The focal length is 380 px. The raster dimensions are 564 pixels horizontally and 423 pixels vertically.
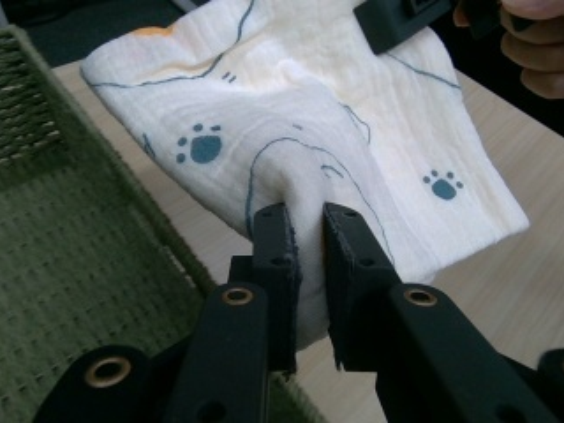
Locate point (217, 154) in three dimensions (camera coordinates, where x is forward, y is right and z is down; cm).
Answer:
(10.7, -1.8, -1.6)

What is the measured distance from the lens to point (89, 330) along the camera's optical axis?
26.3 cm

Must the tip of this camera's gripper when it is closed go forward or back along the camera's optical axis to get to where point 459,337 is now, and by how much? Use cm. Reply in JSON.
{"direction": "back", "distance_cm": 5.8}

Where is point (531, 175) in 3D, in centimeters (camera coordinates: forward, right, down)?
(44.9, 28.9, -4.2)

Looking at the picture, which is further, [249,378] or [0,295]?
[0,295]

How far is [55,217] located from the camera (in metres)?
0.31

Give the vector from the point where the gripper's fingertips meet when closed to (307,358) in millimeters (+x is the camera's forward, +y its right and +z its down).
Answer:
(171, 12, 102)

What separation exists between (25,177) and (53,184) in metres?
0.03

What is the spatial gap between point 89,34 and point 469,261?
74.78 inches

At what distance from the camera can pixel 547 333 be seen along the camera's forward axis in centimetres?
33.0

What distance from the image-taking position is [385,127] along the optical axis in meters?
0.18

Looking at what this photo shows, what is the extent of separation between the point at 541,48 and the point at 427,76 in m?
0.08

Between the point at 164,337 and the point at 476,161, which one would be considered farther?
the point at 164,337

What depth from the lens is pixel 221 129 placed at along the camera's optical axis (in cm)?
11.4

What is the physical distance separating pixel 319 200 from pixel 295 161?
0.01 meters

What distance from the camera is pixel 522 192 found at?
429mm

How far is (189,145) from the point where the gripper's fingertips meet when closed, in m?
0.04

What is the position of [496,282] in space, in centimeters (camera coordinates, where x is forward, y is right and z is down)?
(35.2, 19.5, 6.5)

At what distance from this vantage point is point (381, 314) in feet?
0.23

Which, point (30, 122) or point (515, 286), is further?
point (515, 286)

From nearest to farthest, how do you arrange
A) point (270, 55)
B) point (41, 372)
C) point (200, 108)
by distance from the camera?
point (200, 108)
point (270, 55)
point (41, 372)

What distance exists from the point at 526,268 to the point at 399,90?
0.28m

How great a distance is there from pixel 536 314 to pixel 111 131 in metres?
0.43

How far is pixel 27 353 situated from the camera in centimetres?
24.8

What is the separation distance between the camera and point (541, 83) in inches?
8.70

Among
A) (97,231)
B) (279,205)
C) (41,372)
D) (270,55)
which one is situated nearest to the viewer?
(279,205)

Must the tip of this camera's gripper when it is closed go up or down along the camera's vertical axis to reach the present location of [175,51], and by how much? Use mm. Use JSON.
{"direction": "up", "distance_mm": 66}
